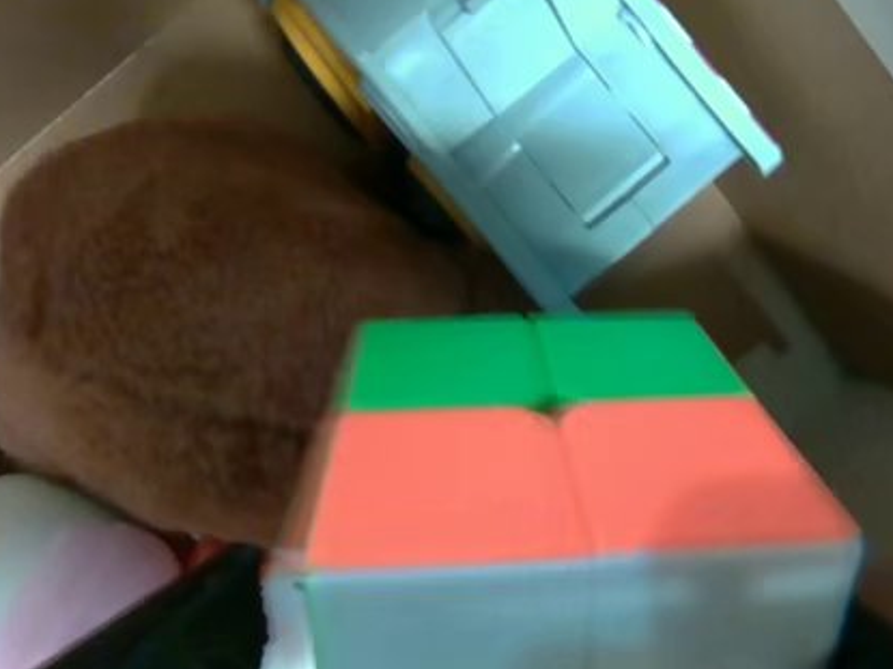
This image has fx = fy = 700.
First claim: the multicoloured cube located at x=567, y=556 is not nearer the camera than the white toy located at x=3, y=573. Second claim: the white toy located at x=3, y=573 is not nearer the camera than the multicoloured cube located at x=567, y=556. Which is mistaken, the second claim or the first claim?
The first claim
If the photo is flipped horizontally, on which side of the brown plush located at x=203, y=257 would the white toy located at x=3, y=573 appear: left or right?
Right
If something is placed just left of the brown plush located at x=203, y=257 in the picture, is it on the side of the brown plush located at x=203, y=257 that faces the white toy located at x=3, y=573?
Yes
Suppose a cable pulls the white toy located at x=3, y=573 and the multicoloured cube located at x=567, y=556 toward the lens at the same speed. Does the white toy located at x=3, y=573 arrive first?
No
